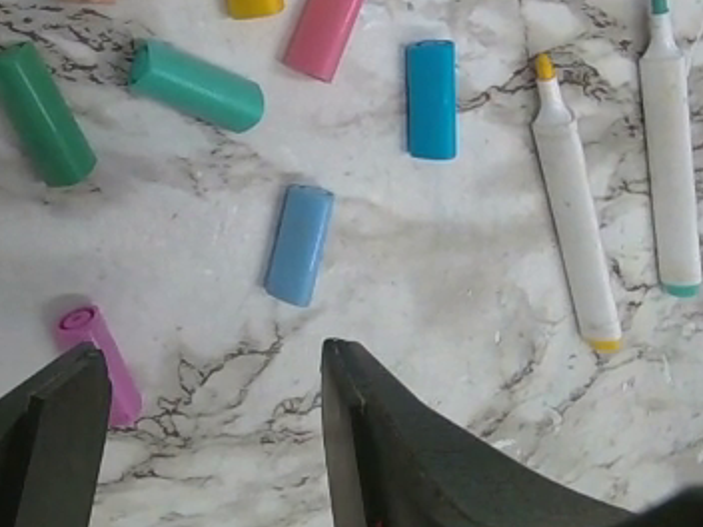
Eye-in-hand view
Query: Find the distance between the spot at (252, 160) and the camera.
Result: The depth is 19.8 cm.
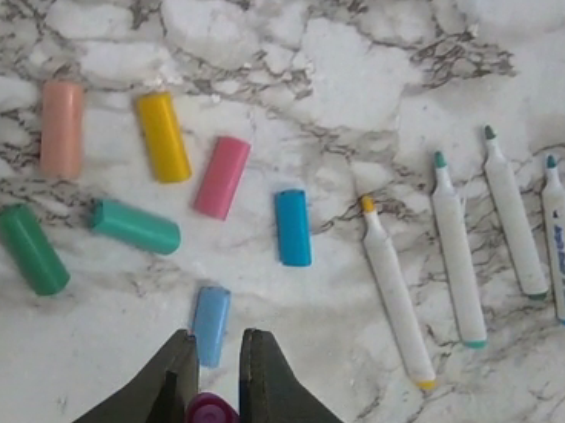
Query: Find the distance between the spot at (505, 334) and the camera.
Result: The depth is 34.7 cm.
